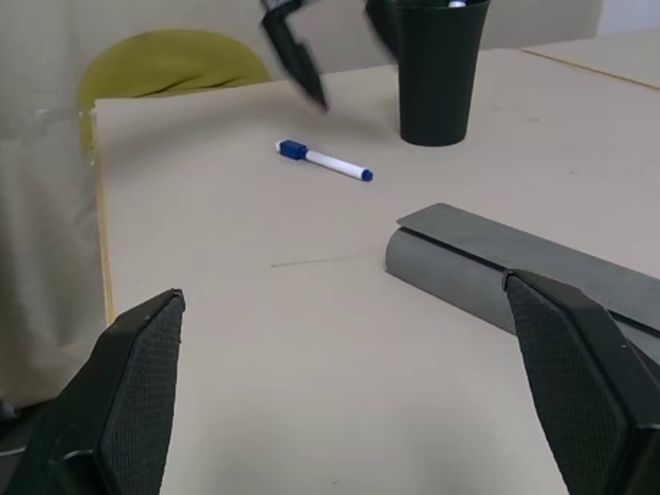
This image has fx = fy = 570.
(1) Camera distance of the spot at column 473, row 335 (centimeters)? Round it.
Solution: Approximately 30 centimeters.
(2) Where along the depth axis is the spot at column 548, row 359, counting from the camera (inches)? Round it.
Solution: Approximately 4 inches.
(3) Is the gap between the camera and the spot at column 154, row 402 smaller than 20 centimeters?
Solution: Yes.
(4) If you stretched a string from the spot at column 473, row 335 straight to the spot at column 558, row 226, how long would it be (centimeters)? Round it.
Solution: Approximately 14 centimeters.
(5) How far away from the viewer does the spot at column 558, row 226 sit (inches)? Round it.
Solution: Approximately 15 inches.
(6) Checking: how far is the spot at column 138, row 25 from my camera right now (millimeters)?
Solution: Approximately 956 millimeters.
